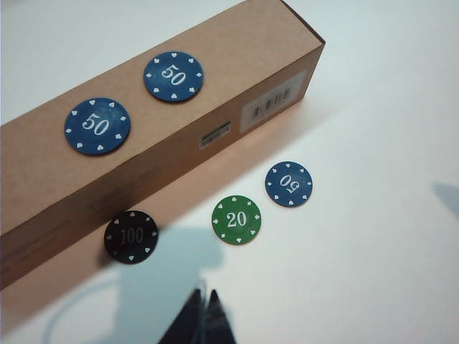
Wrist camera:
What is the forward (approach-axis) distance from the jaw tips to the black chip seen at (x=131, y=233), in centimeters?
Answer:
12.7
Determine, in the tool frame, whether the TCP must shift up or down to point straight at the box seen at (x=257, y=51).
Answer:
up
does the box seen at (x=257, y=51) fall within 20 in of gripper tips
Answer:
Yes
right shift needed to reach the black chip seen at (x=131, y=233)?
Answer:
No
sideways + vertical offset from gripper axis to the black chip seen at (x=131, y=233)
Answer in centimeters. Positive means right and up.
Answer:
-7.0, -7.9
